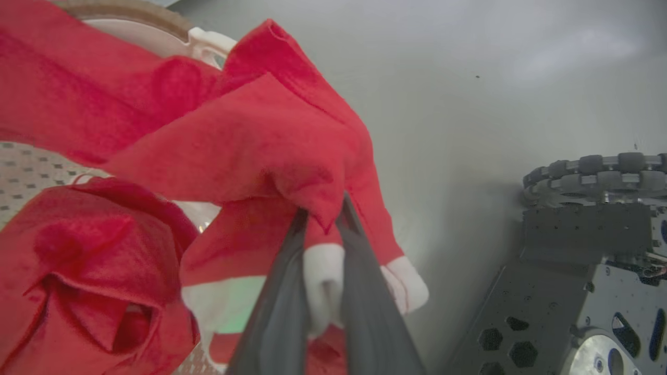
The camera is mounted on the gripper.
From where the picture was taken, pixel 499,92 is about 16.5 inches away.
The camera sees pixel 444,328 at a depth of 13.6 inches.
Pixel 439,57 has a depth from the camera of 15.5 inches.
